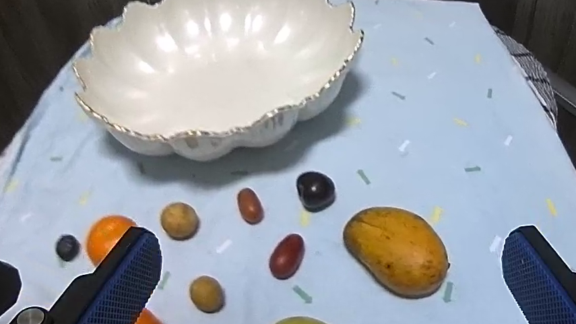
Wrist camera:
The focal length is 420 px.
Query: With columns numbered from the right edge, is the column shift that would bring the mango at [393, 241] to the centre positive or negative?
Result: positive
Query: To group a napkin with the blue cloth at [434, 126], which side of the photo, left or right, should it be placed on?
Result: right
